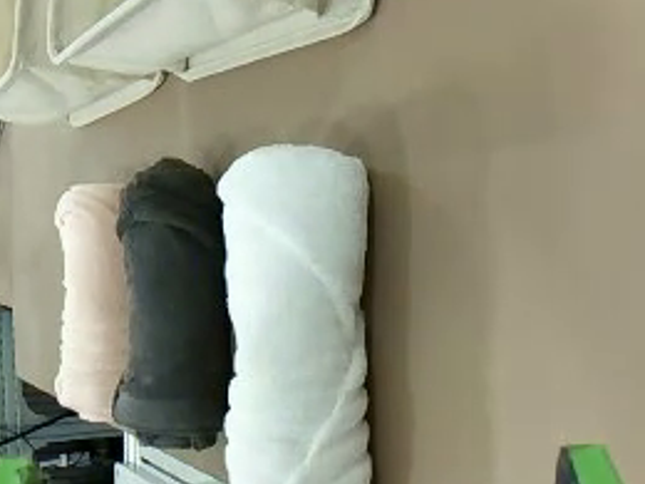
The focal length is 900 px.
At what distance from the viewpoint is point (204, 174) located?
2.168 feet

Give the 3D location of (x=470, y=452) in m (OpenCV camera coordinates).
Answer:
(0.075, 0.107, 0.445)

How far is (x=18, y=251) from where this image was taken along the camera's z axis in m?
1.208

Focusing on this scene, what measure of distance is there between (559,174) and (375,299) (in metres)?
0.153

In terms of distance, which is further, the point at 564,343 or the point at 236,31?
the point at 236,31

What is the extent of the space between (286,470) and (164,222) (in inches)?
9.12

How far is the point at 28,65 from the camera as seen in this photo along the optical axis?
70.4 centimetres

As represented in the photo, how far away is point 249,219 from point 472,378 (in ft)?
0.488

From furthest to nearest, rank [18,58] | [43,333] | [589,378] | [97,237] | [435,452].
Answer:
[43,333] > [97,237] > [18,58] > [435,452] > [589,378]

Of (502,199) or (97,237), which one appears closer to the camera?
(502,199)

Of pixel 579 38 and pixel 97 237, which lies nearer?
pixel 579 38

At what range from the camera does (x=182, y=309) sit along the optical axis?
62.6 cm

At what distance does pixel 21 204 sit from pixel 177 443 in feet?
2.236

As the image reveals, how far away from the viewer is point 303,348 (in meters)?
0.475

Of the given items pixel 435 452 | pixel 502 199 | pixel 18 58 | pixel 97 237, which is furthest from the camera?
pixel 97 237

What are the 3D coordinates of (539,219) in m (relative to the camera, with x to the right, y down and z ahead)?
(0.101, -0.010, 0.408)

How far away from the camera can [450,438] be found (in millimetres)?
459

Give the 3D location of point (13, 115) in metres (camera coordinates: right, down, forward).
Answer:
(-0.325, -0.133, 0.902)

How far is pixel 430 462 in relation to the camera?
47.2 cm

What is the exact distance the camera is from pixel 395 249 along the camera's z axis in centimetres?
50.0

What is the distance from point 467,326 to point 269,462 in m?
0.130

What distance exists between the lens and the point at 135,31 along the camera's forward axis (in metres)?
0.550

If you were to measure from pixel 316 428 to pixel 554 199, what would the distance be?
6.89 inches
